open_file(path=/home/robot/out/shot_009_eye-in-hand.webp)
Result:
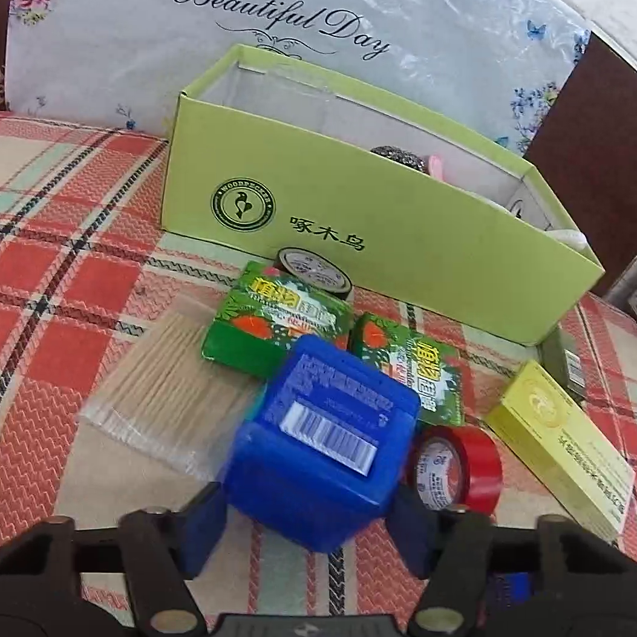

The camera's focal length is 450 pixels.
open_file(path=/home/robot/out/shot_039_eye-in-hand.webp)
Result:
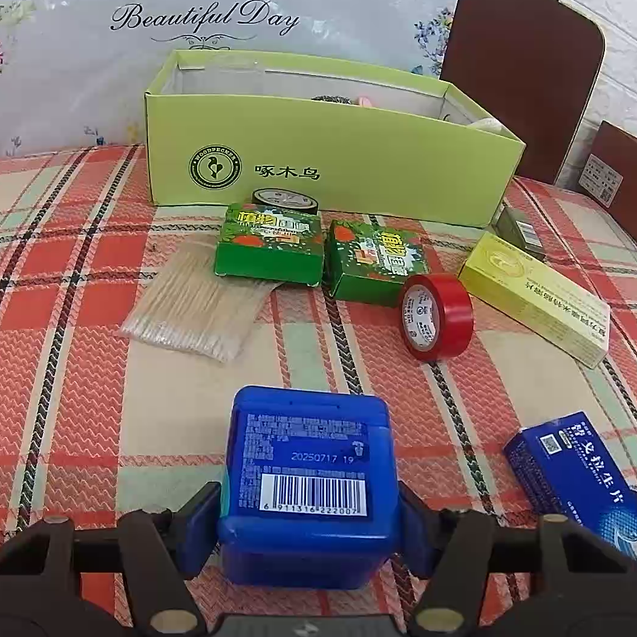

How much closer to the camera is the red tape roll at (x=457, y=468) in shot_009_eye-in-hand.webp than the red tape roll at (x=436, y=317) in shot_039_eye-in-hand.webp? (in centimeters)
4.4 centimeters
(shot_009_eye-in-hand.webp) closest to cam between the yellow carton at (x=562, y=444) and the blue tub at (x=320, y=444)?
the blue tub
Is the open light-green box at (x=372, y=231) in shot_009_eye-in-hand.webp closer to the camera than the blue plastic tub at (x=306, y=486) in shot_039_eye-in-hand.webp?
nope
